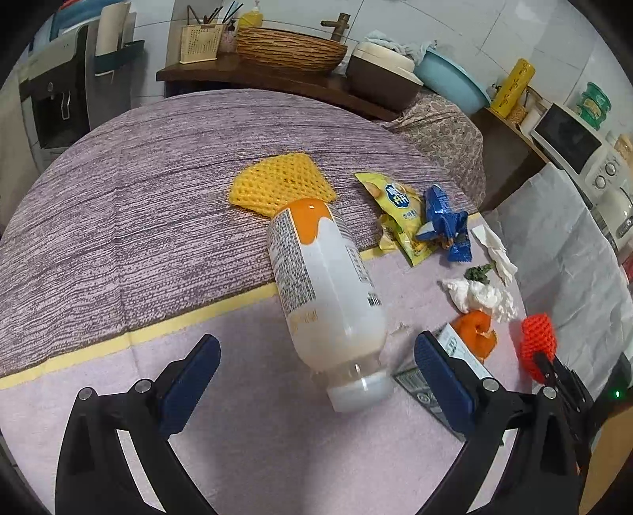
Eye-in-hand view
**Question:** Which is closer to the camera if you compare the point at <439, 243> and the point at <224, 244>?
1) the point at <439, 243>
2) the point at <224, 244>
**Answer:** 2) the point at <224, 244>

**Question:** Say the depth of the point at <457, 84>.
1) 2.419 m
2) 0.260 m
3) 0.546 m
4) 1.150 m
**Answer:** 3) 0.546 m

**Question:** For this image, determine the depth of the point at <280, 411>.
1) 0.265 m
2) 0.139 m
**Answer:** 2) 0.139 m

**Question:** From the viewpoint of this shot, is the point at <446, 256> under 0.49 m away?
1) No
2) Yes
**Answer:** 2) Yes

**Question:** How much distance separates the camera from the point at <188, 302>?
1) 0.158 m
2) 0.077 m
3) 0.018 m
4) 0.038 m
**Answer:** 1) 0.158 m

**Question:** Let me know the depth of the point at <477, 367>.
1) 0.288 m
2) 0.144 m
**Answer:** 2) 0.144 m

